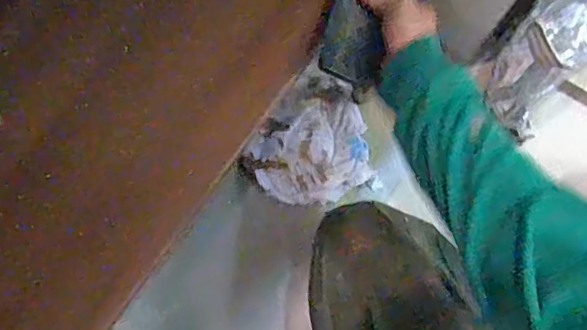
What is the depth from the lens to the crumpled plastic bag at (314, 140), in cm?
73.7
